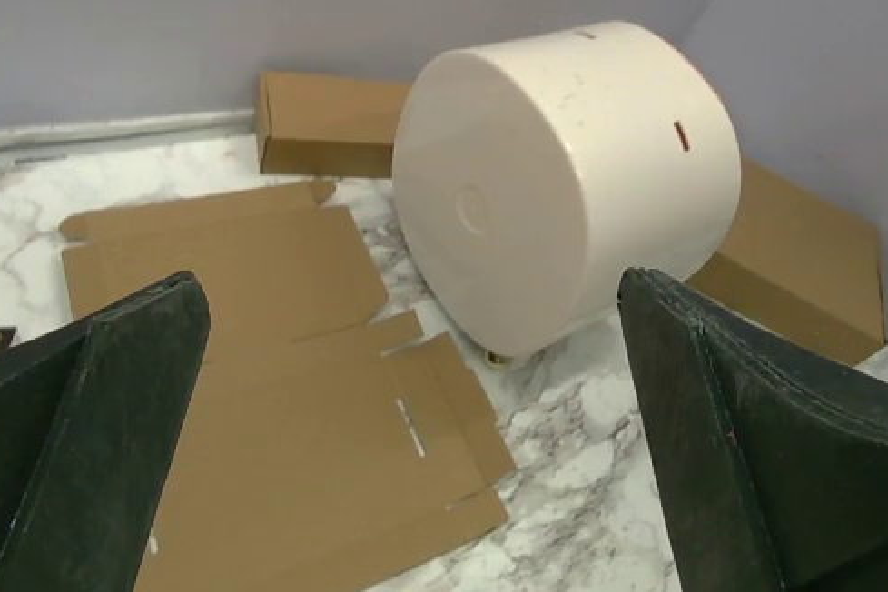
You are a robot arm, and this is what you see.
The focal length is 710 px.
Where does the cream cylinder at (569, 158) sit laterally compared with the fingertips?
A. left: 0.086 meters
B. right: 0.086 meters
B

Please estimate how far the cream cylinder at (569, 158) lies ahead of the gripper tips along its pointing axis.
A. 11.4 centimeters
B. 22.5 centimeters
B

